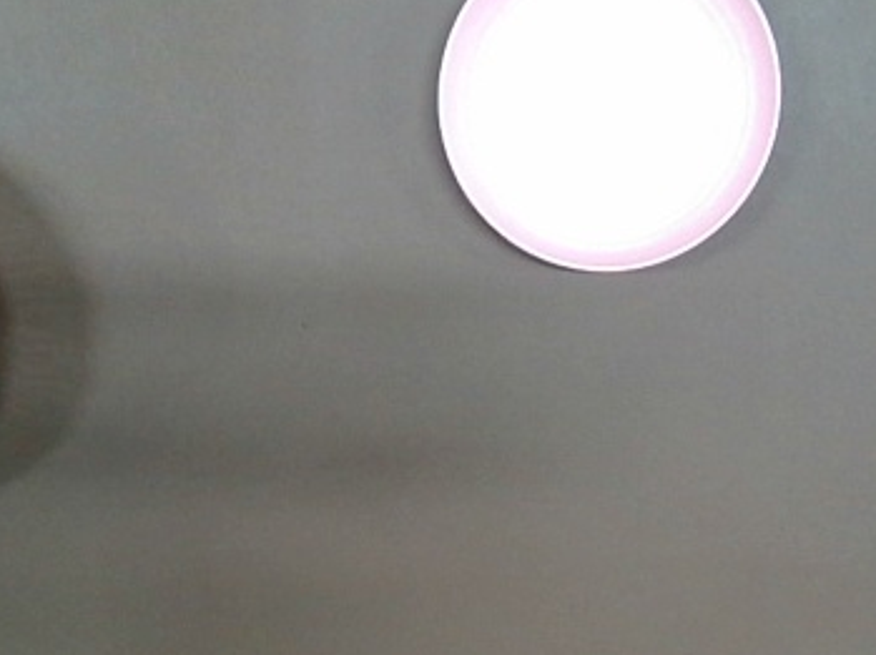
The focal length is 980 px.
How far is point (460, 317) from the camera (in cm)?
61.3
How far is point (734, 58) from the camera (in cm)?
55.9
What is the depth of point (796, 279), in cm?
60.1
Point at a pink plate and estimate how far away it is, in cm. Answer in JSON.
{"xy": [611, 91], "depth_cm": 56.7}
